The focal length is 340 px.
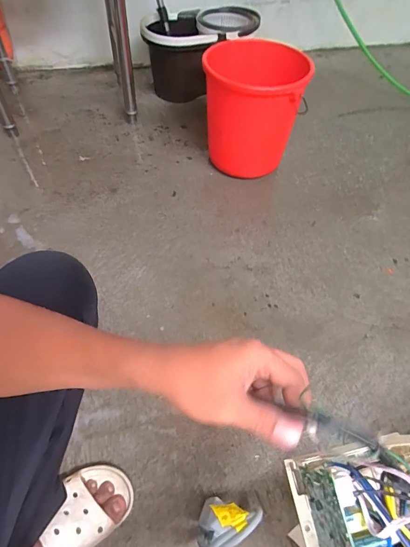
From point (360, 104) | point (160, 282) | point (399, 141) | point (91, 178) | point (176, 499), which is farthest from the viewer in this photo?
point (360, 104)

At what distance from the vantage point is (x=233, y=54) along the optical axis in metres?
0.983

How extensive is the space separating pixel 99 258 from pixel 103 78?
114.5cm

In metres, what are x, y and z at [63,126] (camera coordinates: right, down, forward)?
(-0.549, -0.569, 1.311)

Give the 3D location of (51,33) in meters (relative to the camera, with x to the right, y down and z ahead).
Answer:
(-0.660, -1.036, 1.461)

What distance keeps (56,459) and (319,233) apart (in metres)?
0.865

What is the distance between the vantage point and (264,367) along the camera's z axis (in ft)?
0.946

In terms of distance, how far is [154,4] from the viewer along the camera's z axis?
1393 millimetres

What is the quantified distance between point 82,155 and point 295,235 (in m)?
0.754

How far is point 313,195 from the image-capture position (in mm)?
1102

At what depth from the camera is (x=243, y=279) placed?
860 millimetres

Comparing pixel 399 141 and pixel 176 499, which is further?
pixel 399 141

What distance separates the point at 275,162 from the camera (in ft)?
3.597

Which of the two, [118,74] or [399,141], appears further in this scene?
[118,74]

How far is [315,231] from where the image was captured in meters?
1.027

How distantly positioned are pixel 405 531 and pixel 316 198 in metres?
0.976

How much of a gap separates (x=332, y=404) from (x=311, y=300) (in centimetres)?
25.0

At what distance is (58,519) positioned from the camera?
0.505 m

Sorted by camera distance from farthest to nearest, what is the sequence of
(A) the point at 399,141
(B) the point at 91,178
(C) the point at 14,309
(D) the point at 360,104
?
(D) the point at 360,104 → (A) the point at 399,141 → (B) the point at 91,178 → (C) the point at 14,309

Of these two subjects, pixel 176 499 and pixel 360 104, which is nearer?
pixel 176 499

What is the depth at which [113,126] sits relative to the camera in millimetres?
1284

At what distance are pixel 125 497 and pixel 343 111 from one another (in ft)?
5.438

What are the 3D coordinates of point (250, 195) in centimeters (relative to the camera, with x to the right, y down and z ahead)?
(14.6, -24.8, 107.7)
